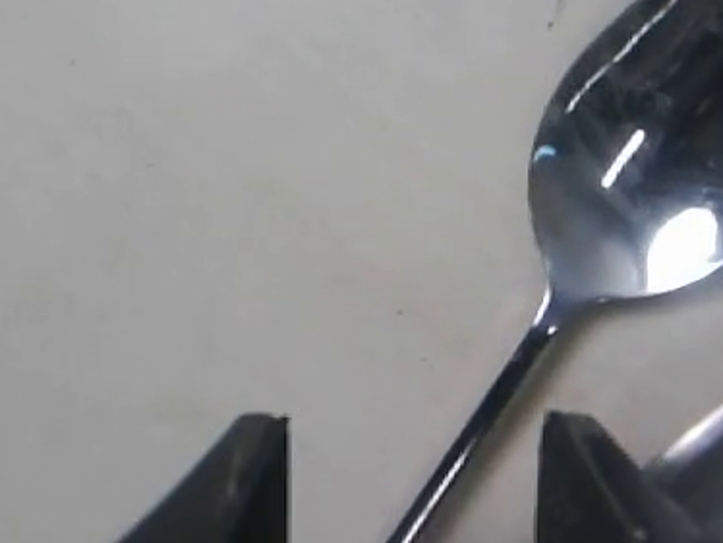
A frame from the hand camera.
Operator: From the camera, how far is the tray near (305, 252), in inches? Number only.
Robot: Not in the image
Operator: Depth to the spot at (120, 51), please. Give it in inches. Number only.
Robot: 6.5
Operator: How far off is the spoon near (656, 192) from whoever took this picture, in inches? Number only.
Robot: 5.8
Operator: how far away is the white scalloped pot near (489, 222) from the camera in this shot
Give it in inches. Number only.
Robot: White scalloped pot not found
